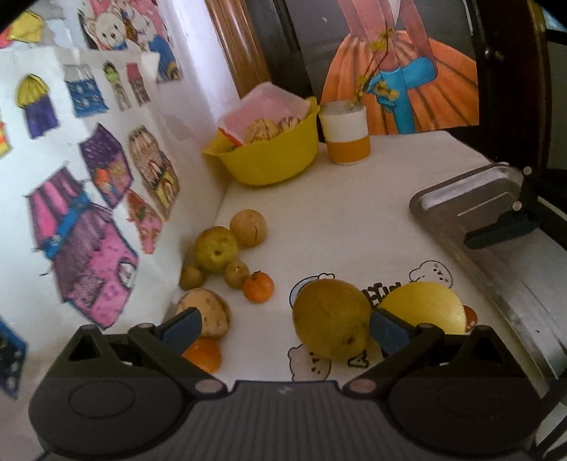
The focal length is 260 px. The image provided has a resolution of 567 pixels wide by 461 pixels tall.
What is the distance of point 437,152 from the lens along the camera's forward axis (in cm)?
40.1

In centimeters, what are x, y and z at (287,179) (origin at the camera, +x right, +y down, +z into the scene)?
(0.4, -11.4, 45.2)

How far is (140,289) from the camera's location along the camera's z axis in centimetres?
19.4

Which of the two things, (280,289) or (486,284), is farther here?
(280,289)

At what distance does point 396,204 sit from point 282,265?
0.544ft

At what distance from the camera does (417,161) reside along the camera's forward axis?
15.46 inches

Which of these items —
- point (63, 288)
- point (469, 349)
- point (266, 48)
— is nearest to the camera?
point (469, 349)

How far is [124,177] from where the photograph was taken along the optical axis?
0.644ft

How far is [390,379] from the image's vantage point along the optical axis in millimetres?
61

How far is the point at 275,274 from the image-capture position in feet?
0.909

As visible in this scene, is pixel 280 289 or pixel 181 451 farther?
pixel 280 289

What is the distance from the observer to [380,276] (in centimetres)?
23.5

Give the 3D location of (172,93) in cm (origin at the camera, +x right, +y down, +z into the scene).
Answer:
(-17.8, -23.7, 33.5)

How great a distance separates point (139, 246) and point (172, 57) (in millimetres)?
359

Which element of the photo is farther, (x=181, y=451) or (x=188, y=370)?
(x=188, y=370)

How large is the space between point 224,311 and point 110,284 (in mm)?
97

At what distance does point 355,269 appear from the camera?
0.825 ft

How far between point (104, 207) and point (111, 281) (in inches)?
2.25

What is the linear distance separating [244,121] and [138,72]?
189 millimetres

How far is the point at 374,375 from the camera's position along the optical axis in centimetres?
6.5

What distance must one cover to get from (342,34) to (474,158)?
1.686 ft

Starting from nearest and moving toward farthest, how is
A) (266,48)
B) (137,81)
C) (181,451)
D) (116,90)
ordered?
(181,451)
(116,90)
(137,81)
(266,48)

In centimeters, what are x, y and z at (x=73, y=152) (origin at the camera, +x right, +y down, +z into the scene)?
(-15.2, -6.6, 13.4)
